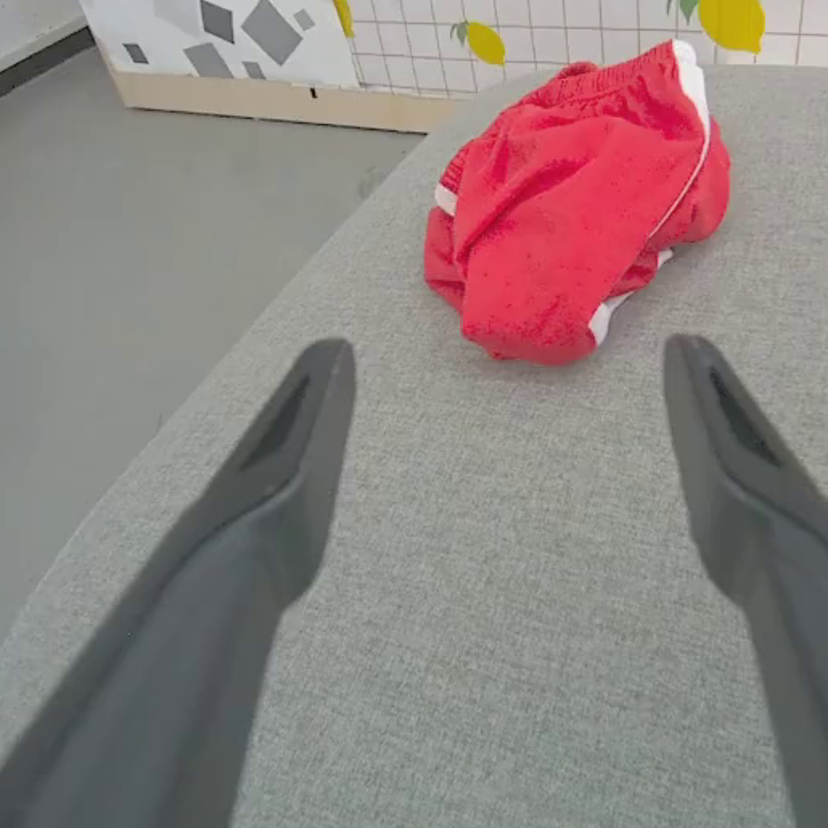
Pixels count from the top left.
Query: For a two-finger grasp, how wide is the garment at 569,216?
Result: 3.8 inches
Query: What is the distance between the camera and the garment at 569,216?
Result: 11.7 inches
